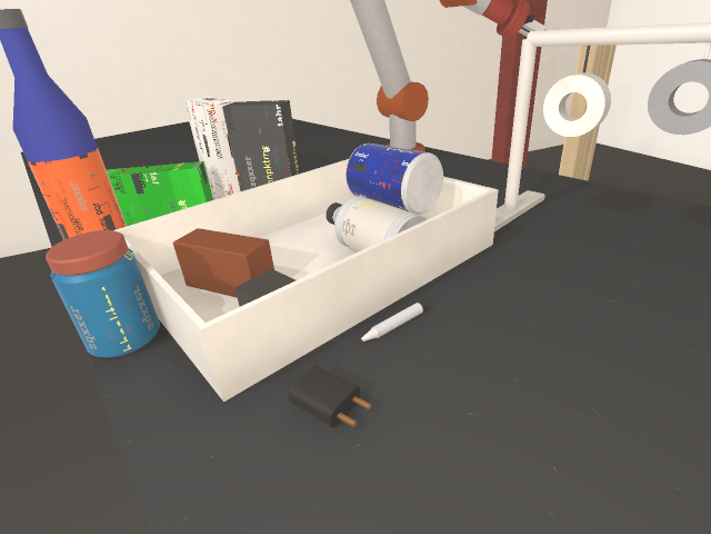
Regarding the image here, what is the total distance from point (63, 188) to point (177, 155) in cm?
64.0

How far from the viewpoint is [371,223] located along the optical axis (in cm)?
49.1

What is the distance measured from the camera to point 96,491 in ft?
3.692

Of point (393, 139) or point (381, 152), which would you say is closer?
point (381, 152)

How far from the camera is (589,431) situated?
301 mm

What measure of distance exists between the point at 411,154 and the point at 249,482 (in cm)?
37.4

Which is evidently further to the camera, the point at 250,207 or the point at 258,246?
the point at 250,207

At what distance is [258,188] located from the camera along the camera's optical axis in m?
0.589

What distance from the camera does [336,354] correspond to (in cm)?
39.1

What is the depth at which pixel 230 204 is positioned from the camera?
1.868ft

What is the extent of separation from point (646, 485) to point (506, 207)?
1.388 feet

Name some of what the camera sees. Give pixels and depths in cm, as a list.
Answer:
- box (213, 144): 64.0 cm

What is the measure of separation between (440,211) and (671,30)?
0.996 feet

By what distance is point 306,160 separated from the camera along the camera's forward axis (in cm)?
96.9

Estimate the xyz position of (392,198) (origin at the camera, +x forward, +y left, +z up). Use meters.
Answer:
(0.507, -0.045, 0.082)

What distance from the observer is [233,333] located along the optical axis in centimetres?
33.3

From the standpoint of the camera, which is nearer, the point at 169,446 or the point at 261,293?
the point at 169,446

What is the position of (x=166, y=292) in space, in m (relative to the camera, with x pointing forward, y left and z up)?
(0.365, 0.163, -0.022)
